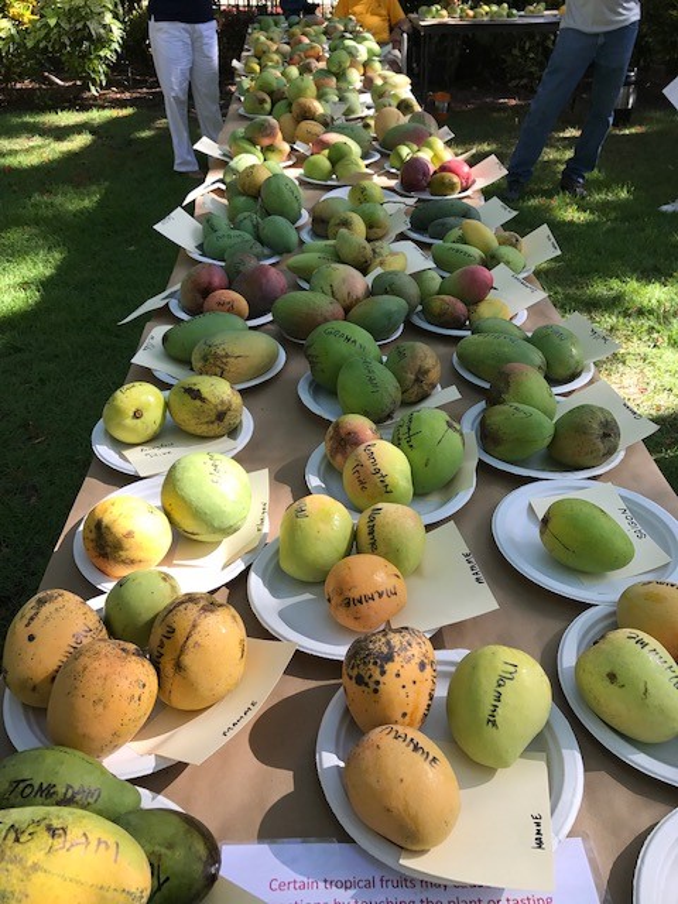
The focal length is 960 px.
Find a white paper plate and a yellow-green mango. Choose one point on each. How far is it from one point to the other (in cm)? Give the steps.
White paper plate: at (437, 729), depth ≈ 89.2 cm
Yellow-green mango: at (497, 704), depth ≈ 84.7 cm
Offset in the image plane ≈ 6.0 cm
Depth offset = 89.2 - 84.7 = 4.5 cm
Total distance = √(offset in the image plane² + depth offset²) = √(6.0² + 4.5²) = 7.5 cm
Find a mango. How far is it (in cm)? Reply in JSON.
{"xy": [403, 787], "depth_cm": 78.0}
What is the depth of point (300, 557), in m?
1.029
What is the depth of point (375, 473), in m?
1.108
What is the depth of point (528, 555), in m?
1.099
